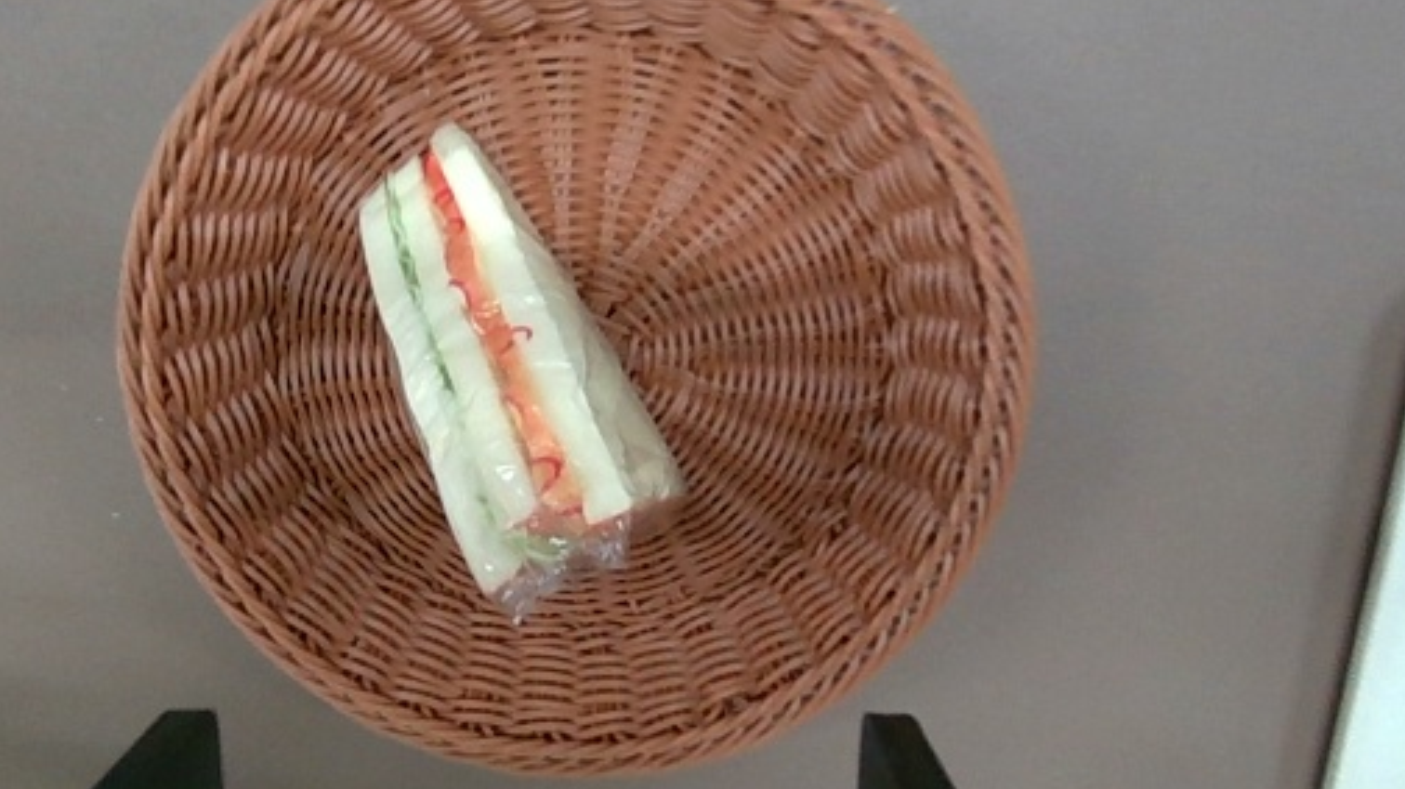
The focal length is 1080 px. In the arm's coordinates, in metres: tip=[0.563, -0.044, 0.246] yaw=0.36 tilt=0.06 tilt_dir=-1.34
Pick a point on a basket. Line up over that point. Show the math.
Basket: at (754, 171)
Going straight down, the gripper lands at: (583, 479)
Error right in the picture: about 0.055 m
Error up in the picture: about 0.074 m
Picture right, in the arm's axes = (cos(yaw), sin(yaw)) = (cos(0.36), sin(0.36)) = (0.936, 0.352)
Picture up, in the arm's axes = (-sin(yaw), cos(yaw)) = (-0.352, 0.936)
Move = error right * picture right + error up * picture up = 0.055 * (0.936, 0.352) + 0.074 * (-0.352, 0.936) = (0.025, 0.089) m
New position = tip + move = (0.563, -0.044) + (0.025, 0.089) = (0.588, 0.045) m
Length of the move = sqrt(0.025^2 + 0.089^2) = 0.092 m
Already lined up (within 0.02 m)? 0.092 >= 0.02, so no
